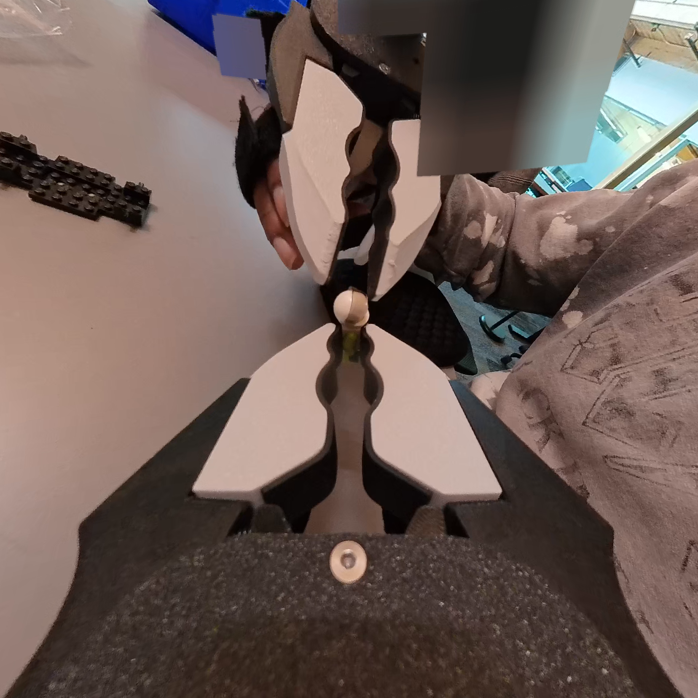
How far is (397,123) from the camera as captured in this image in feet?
0.446

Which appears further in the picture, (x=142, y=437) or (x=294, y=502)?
(x=142, y=437)

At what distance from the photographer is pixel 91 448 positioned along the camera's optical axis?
0.143 m

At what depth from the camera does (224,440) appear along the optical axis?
0.241 feet

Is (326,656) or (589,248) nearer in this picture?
(326,656)

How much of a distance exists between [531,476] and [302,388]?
6.1cm

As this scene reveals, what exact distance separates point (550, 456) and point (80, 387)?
31.0cm

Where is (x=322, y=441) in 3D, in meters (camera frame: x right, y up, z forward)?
(-0.006, -0.022, 0.074)

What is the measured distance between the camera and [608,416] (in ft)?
0.692

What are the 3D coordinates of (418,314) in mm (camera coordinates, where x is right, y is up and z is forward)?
(75, 36, 328)

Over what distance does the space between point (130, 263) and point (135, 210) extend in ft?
0.132

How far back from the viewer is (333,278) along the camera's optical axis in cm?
29.2

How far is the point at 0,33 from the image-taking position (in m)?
0.253

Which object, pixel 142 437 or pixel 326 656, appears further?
pixel 142 437

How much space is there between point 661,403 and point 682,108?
19.962ft

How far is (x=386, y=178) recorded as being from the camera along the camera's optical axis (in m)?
0.138

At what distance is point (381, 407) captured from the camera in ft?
0.275

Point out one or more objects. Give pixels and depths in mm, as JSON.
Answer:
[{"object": "cream helmet", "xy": [351, 307], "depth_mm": 113}]
